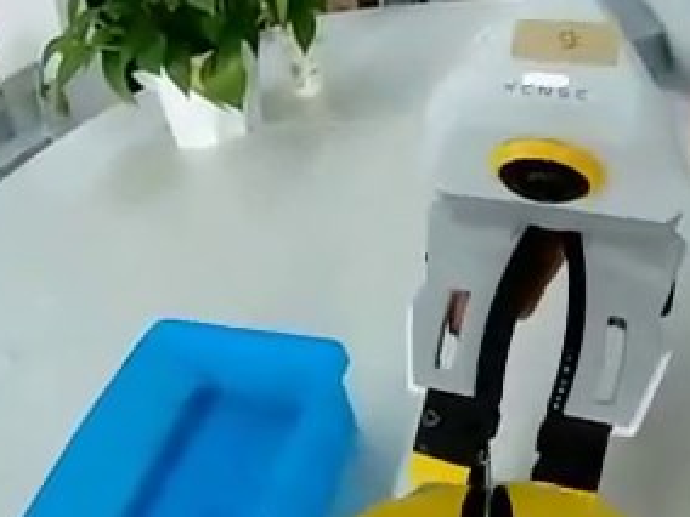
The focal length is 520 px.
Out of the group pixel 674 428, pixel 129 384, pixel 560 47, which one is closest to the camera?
pixel 560 47

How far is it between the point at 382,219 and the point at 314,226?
0.191ft

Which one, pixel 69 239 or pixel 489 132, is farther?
pixel 69 239

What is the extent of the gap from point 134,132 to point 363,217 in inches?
24.55

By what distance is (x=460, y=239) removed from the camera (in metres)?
0.167

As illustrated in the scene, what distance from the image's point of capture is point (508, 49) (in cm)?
10.7

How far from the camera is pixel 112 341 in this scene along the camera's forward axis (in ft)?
1.188

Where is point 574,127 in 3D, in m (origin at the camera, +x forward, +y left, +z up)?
(0.100, -0.048, 0.029)

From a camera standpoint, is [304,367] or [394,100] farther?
[394,100]

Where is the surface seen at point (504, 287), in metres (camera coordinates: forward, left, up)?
(0.161, -0.051, -0.010)

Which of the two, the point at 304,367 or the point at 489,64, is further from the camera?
the point at 304,367

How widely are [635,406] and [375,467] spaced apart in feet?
0.449

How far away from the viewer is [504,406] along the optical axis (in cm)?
24.2

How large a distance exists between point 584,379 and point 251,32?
1.785 ft

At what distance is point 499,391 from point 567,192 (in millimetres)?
71

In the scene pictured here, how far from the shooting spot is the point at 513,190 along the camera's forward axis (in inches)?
4.86

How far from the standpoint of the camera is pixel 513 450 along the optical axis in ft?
0.721

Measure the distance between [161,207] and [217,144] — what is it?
0.543 ft

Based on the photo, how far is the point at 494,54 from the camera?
10.8 cm

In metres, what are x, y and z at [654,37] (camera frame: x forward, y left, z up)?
(0.099, -0.072, 0.055)

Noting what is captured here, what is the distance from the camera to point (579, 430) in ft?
0.442

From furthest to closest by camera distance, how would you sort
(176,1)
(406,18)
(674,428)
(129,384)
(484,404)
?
(406,18) → (176,1) → (129,384) → (674,428) → (484,404)

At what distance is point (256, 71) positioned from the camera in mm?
624
